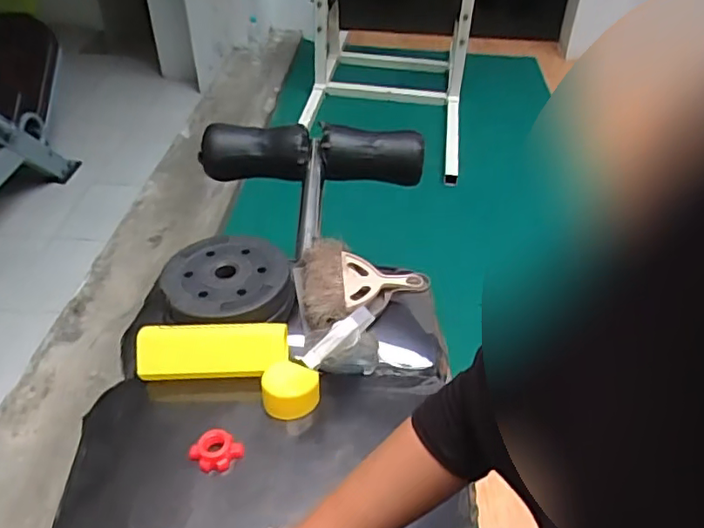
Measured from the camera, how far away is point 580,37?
7.691 feet

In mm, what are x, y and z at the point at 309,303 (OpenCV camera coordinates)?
(-57, 53, 783)

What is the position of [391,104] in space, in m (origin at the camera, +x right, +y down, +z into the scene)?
(0.162, -0.652, 2.373)

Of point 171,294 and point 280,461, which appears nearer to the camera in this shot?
point 280,461

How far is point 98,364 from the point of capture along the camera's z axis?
1.48 meters

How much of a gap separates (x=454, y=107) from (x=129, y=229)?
4.098 feet

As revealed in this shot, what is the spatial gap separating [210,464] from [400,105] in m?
1.96

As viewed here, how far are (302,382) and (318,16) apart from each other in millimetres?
1929

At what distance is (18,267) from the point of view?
210.6cm

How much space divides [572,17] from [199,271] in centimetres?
214.4

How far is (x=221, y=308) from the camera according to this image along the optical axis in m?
0.75

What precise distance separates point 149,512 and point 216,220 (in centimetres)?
139.9

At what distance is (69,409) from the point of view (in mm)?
1386

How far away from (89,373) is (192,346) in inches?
35.38

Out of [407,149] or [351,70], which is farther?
[351,70]

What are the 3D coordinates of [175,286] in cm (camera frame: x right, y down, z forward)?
(-23.6, 3.0, 78.5)

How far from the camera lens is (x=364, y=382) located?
2.417 ft

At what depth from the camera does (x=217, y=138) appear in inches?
49.55

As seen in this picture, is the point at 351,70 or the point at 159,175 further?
the point at 351,70

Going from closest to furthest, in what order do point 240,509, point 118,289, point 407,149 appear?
1. point 240,509
2. point 407,149
3. point 118,289

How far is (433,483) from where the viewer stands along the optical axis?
0.41 meters

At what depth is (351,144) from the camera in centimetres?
124.7

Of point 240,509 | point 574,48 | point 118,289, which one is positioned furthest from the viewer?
point 574,48
